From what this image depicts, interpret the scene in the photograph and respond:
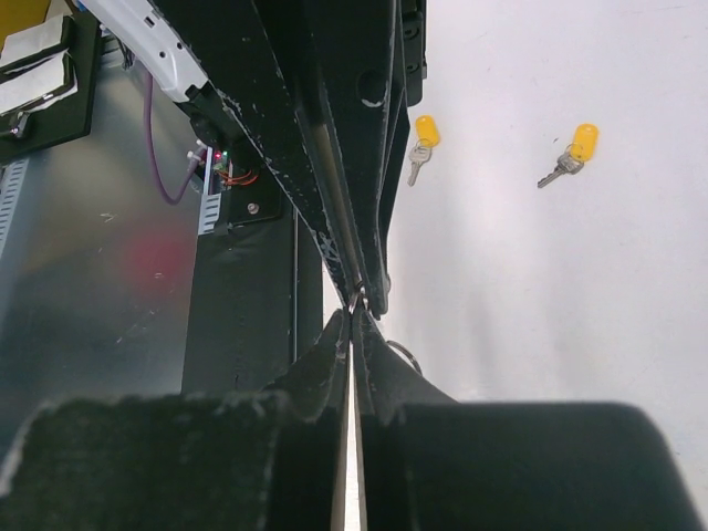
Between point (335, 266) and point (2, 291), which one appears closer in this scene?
point (335, 266)

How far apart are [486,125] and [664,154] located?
7.15 inches

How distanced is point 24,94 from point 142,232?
37.6cm

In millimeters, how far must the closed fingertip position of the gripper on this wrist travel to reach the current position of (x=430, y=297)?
304

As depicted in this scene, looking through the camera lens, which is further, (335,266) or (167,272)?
(167,272)

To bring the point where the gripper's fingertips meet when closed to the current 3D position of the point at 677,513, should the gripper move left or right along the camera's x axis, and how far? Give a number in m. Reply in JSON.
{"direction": "right", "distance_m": 0.023}

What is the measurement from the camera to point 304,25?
9.5 cm

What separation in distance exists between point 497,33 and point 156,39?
40.3 centimetres

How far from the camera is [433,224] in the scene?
0.472 m

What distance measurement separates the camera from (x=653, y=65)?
1.542ft

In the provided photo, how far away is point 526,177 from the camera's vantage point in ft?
1.520

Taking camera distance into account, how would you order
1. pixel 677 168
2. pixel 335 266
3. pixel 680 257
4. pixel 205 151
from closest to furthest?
pixel 335 266, pixel 680 257, pixel 677 168, pixel 205 151

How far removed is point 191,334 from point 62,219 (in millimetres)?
309

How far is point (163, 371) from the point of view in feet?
1.613

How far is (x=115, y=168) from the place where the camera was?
2.078 feet

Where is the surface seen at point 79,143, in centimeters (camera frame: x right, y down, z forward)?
(-43.7, -20.2, 67.6)

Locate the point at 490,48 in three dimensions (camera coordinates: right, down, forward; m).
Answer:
(0.170, -0.279, 0.537)

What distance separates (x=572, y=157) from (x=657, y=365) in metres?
0.220

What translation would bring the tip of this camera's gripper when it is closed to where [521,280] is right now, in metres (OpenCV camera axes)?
(0.166, -0.008, 0.276)

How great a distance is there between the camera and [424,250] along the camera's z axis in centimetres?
46.3

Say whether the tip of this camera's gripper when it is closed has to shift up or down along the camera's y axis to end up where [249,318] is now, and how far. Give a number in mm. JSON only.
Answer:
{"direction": "down", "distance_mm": 35}

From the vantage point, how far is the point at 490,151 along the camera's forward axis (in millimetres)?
486

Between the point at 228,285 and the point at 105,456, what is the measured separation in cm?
49.3

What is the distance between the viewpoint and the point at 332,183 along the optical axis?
12.5 cm

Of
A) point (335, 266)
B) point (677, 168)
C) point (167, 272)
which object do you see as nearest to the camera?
point (335, 266)

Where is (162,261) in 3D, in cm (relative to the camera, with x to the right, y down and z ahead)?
(-24.6, -1.2, 54.8)

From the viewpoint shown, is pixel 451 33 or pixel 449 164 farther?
pixel 451 33
